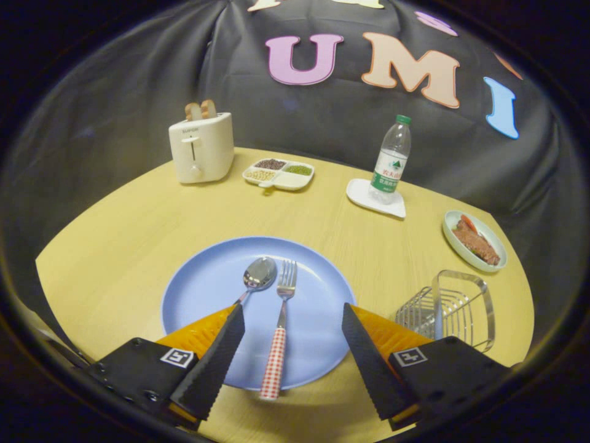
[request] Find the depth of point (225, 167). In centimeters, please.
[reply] Looks like 45cm.
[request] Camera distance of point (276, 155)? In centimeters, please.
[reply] 62cm or so.
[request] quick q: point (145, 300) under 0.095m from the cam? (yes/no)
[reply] no
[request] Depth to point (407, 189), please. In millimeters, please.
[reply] It's about 522mm away.
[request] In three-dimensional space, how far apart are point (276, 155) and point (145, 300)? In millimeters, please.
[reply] 580mm or so.
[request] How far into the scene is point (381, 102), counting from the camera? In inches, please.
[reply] It's about 20in away.
